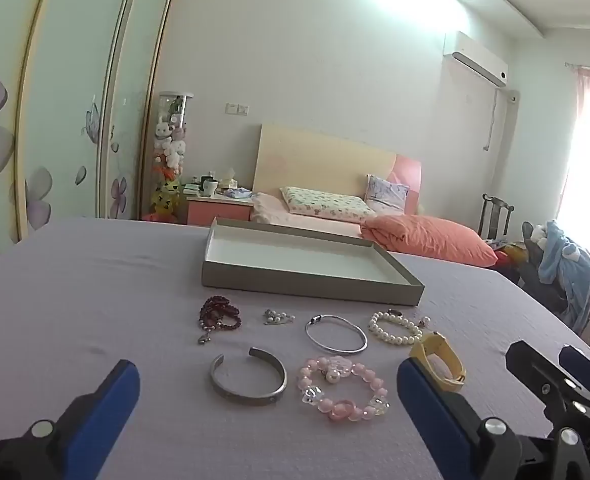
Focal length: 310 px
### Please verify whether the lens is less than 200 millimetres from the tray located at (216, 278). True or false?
False.

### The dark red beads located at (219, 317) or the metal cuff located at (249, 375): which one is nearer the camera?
The metal cuff.

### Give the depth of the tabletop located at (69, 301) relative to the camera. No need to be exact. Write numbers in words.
Two hundred eighty millimetres.

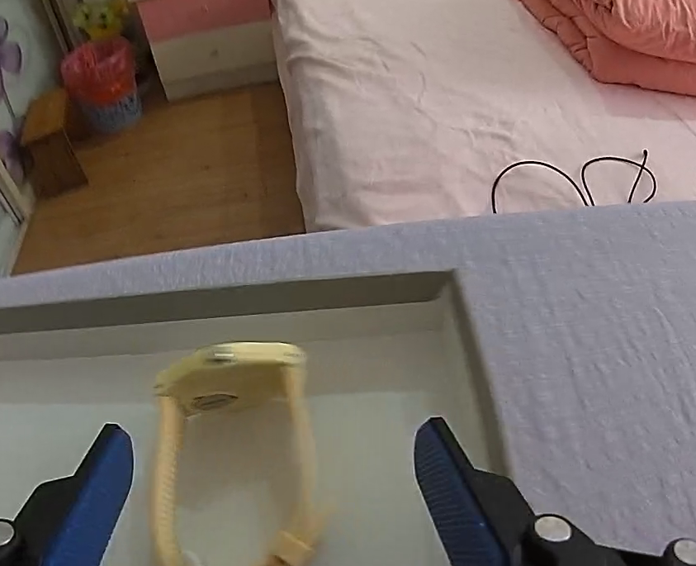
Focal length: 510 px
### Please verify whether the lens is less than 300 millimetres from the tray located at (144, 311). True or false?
True.

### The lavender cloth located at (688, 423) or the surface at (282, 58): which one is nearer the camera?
The lavender cloth located at (688, 423).

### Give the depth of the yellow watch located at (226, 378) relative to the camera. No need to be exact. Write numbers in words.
One hundred forty-eight millimetres.

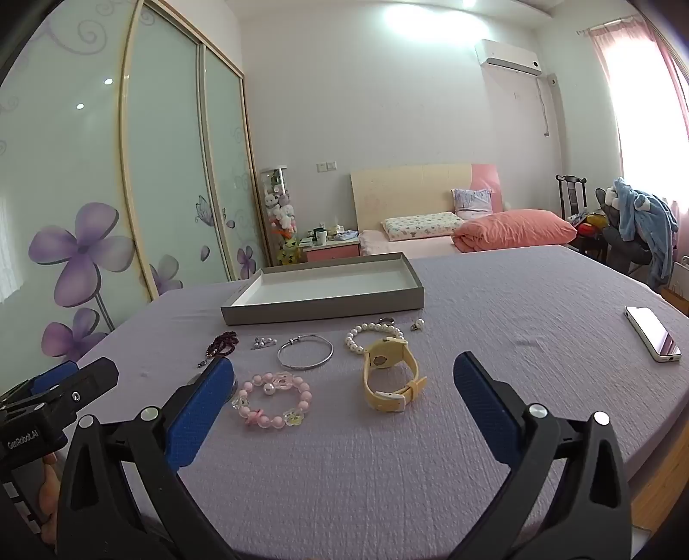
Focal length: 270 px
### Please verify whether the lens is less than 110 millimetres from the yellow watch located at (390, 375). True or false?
False.

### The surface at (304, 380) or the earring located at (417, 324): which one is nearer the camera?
The surface at (304, 380).

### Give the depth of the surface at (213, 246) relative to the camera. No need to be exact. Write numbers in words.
One thousand five hundred fifteen millimetres.

